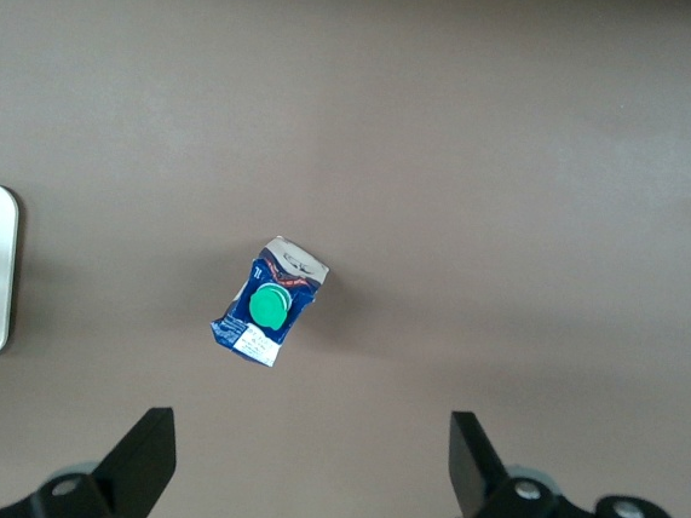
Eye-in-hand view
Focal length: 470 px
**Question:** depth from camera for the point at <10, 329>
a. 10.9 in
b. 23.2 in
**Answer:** b

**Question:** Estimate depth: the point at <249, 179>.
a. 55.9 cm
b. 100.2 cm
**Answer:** a

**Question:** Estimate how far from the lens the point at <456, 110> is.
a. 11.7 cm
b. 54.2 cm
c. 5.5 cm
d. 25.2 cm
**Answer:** b

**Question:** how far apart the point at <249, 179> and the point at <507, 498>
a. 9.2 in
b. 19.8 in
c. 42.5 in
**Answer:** b

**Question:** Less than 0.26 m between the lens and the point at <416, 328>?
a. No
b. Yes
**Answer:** a

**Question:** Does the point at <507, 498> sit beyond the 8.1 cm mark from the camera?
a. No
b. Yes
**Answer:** b

